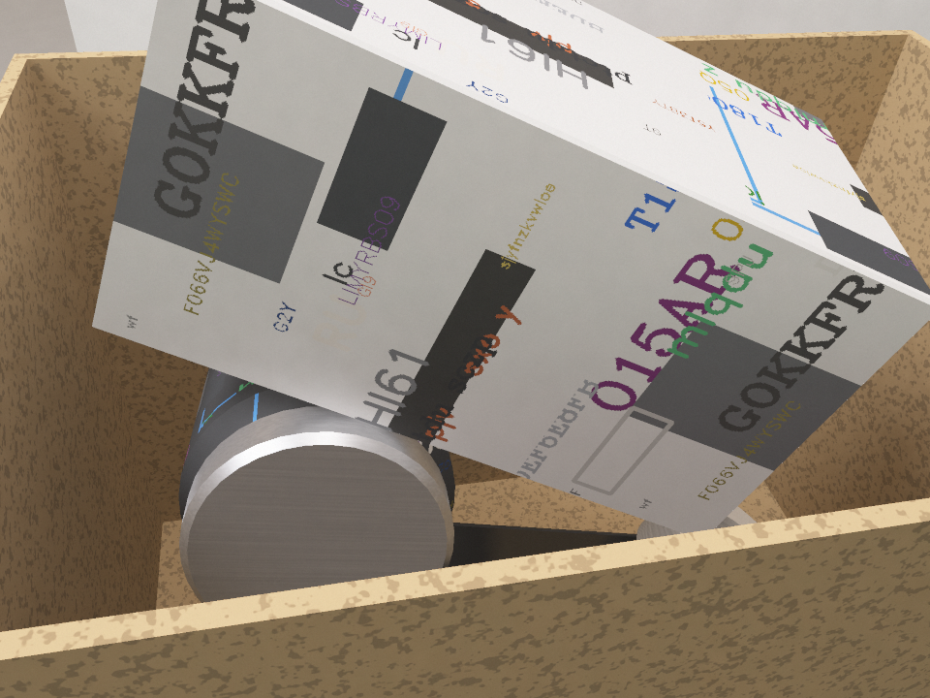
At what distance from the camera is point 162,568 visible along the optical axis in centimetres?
36.9

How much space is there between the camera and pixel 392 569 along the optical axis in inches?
7.84

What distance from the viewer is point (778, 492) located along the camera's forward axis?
0.414 meters

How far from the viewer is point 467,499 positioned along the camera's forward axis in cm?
40.7

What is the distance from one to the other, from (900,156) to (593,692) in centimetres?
24.9

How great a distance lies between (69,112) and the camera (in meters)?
0.259

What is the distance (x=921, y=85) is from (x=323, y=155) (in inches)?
9.60

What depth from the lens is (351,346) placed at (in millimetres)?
176

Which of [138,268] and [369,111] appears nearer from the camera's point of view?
[369,111]

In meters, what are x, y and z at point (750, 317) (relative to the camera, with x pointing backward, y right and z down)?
(-0.166, 0.056, -0.006)

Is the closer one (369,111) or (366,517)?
(369,111)

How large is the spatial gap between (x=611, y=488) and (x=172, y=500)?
248 mm

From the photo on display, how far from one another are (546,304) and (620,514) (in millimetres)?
261

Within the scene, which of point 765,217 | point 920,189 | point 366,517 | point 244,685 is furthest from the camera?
point 920,189

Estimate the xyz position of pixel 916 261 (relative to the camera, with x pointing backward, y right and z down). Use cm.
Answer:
(-30.7, 16.4, -3.2)

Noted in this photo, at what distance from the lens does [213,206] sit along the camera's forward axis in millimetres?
157

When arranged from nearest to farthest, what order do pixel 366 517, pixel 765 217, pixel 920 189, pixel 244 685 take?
pixel 244 685
pixel 765 217
pixel 366 517
pixel 920 189

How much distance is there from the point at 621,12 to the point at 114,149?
0.429m

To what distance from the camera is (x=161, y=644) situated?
0.370ft

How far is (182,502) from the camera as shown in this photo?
205 mm

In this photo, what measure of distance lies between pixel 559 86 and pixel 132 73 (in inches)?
6.13

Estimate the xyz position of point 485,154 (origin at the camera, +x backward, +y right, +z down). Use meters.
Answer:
(-0.147, 0.004, -0.034)
